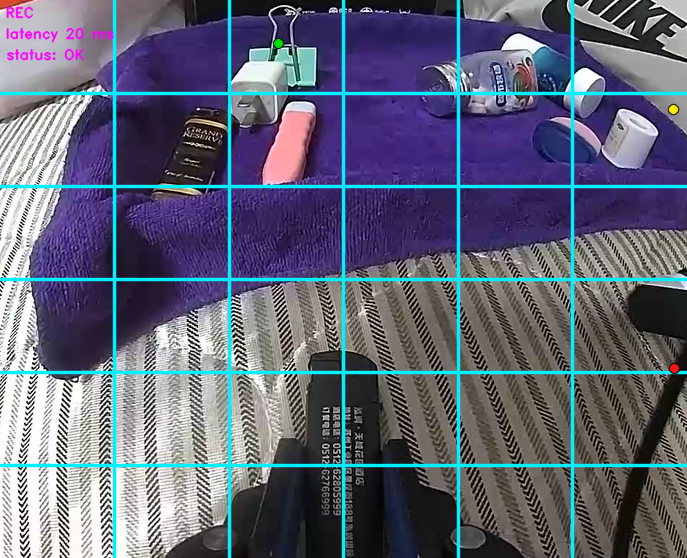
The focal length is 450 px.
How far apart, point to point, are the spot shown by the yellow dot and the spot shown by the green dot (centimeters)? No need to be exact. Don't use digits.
Thirty-three centimetres.
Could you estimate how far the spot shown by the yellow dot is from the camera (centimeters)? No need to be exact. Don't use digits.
Twenty-nine centimetres.
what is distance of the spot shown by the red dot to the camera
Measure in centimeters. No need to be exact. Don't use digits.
Fourteen centimetres.
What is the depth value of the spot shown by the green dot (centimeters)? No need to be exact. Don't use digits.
Twenty-eight centimetres.
